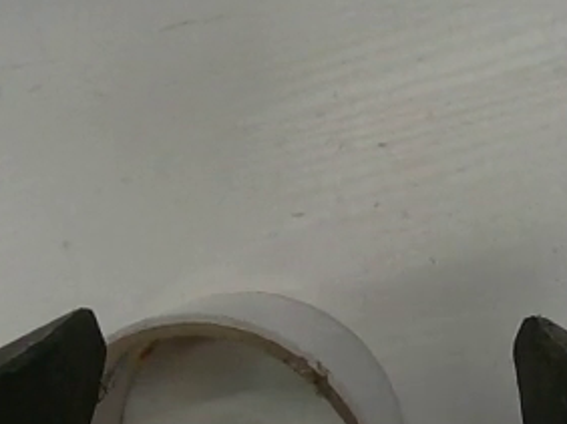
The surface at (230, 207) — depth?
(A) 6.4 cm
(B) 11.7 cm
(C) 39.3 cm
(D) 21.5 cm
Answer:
(D)
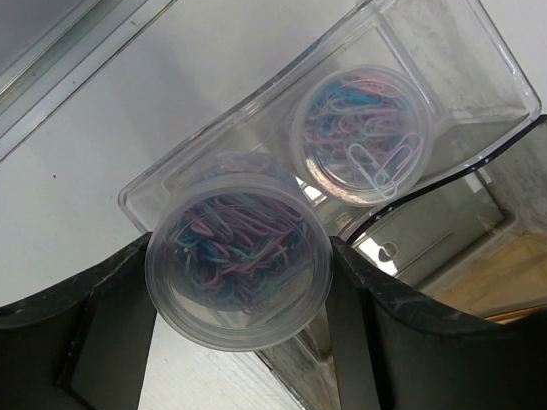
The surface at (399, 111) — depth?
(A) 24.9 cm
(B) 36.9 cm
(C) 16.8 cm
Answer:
(C)
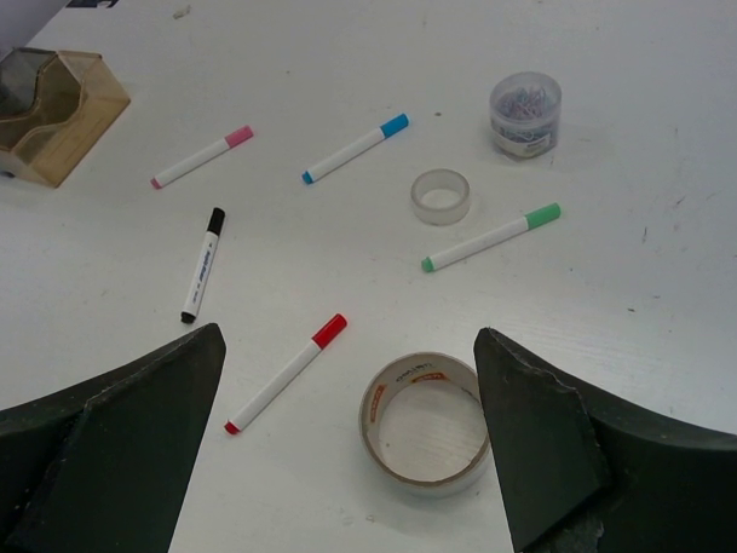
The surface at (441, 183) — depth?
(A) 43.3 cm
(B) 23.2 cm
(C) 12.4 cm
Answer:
(A)
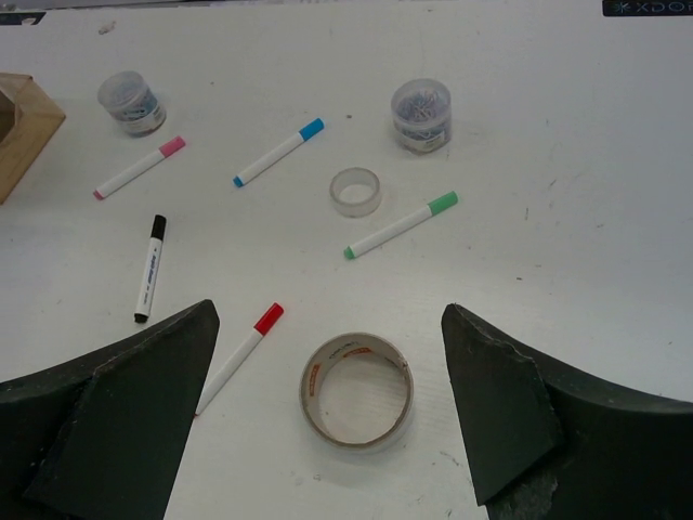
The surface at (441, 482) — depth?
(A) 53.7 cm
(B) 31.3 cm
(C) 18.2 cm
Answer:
(B)
